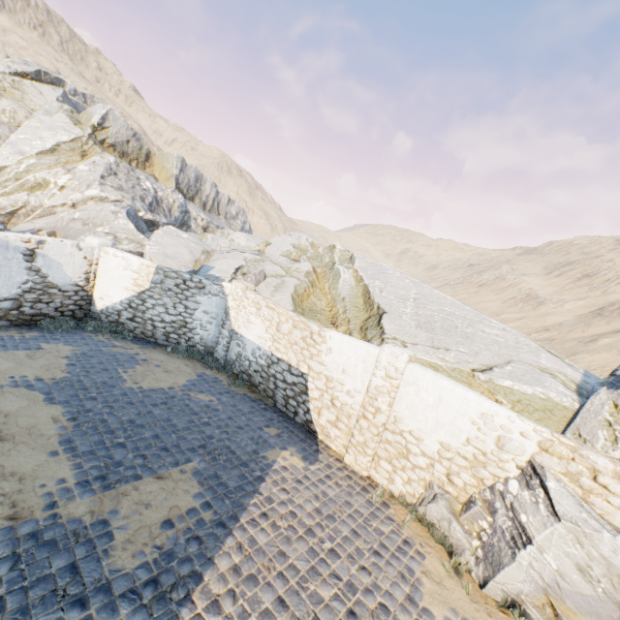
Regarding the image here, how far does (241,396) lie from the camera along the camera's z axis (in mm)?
9820

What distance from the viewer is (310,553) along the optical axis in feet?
17.2

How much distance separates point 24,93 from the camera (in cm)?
2922

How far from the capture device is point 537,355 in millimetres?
9758

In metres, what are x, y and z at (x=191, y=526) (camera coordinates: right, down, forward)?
(-1.95, 3.57, 5.11)

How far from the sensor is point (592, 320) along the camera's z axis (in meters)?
44.6

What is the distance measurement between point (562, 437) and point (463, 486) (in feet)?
6.88

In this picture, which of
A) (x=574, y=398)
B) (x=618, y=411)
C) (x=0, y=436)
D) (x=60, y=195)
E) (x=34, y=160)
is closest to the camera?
(x=0, y=436)

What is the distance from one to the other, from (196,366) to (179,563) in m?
7.05

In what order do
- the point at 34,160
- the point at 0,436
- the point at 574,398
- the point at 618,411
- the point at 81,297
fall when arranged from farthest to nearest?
the point at 34,160 > the point at 81,297 > the point at 574,398 > the point at 618,411 > the point at 0,436

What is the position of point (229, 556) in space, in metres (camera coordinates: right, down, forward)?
(-1.25, 3.82, 4.80)

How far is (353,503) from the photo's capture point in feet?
21.8

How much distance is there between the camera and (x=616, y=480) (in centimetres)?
500

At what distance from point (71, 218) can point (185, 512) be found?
721 inches

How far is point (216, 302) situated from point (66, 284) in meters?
5.28

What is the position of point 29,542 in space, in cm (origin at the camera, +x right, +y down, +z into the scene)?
(-383, 317, 423)

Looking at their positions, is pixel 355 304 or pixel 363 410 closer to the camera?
pixel 363 410

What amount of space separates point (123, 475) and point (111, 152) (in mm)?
31030

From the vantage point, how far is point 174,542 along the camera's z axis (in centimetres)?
477

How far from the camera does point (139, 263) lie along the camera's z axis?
11.8 meters

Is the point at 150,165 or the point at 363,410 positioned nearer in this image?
the point at 363,410

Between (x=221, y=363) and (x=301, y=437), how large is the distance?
4.49 m

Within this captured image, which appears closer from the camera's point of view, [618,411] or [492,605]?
[492,605]
